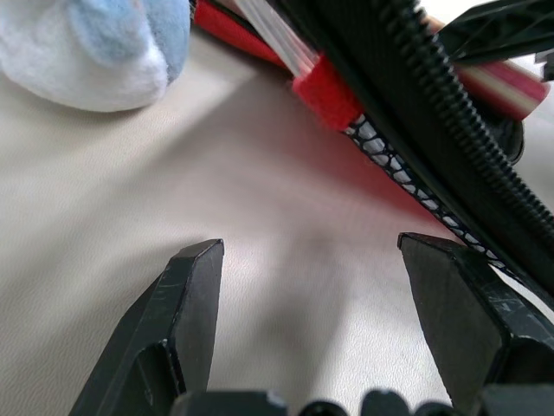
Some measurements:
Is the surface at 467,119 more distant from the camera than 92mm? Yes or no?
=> no
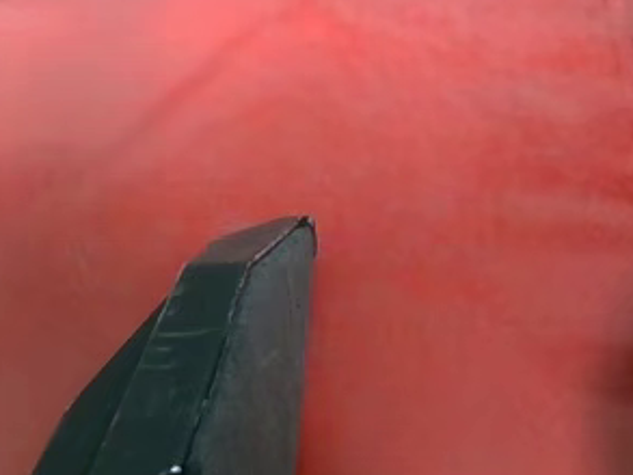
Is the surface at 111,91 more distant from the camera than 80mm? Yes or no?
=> yes
